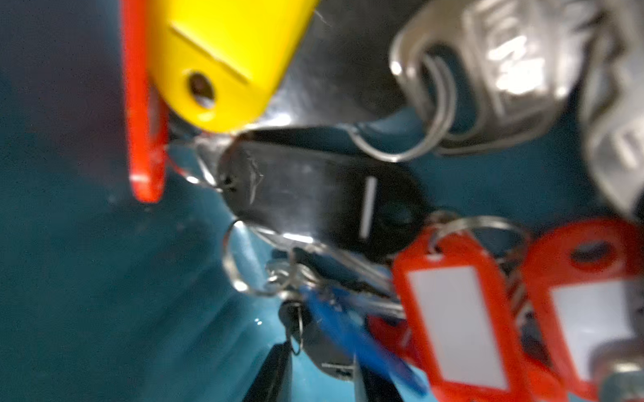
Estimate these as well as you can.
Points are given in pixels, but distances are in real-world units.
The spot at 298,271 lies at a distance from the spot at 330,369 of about 5 cm.
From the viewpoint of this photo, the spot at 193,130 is 6 cm away.
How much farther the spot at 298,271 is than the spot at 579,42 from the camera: 4 cm.
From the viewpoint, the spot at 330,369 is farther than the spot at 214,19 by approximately 7 cm.
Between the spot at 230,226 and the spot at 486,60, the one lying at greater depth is the spot at 230,226.
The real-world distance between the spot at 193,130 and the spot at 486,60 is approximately 6 cm.
